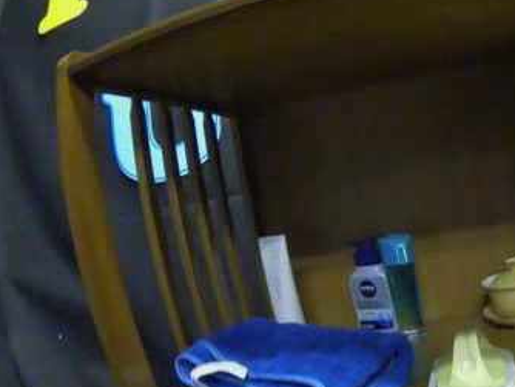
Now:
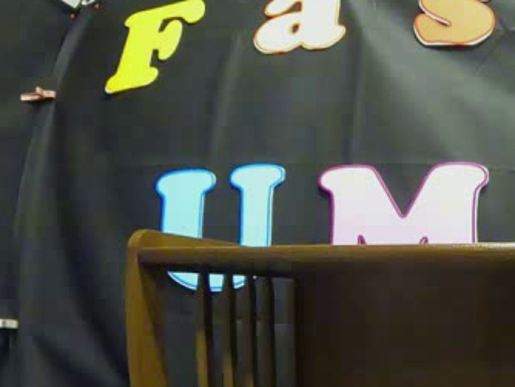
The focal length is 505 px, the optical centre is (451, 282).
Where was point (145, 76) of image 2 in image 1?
[75, 8]
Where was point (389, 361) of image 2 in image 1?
[343, 180]
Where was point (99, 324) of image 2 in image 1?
[70, 247]
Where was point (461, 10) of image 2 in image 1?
out of view
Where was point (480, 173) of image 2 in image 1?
hidden
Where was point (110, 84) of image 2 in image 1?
[42, 25]
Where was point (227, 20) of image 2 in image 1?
out of view
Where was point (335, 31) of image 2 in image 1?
out of view
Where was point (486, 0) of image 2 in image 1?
out of view
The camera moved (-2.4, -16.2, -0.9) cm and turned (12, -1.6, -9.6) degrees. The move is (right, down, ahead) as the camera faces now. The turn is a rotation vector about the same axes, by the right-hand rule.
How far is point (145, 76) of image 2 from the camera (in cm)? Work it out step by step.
Match in image 1: (75, 8)
Lens distortion: too large to triangulate
Estimated depth ≈ 109.1 cm
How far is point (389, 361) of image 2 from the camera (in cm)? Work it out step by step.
Match in image 1: (343, 180)
Lens distortion: too large to triangulate
Estimated depth ≈ 68.2 cm
